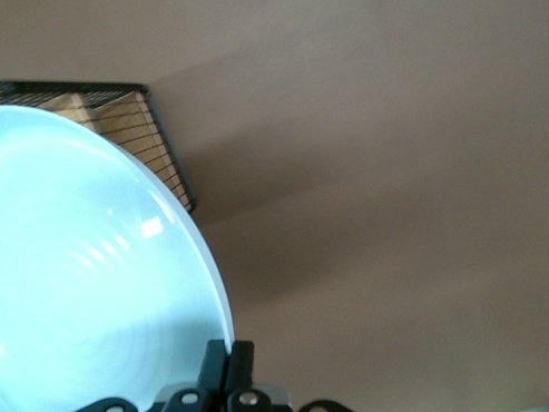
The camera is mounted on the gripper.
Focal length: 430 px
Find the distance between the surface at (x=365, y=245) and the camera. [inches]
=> About 20.8 inches
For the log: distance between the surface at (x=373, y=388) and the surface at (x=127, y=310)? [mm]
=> About 483 millimetres
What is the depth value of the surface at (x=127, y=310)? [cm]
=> About 19.0 centimetres
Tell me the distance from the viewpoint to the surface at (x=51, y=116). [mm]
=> About 155 millimetres
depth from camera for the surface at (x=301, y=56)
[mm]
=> About 477 millimetres
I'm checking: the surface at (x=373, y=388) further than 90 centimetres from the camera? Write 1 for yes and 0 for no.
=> 0
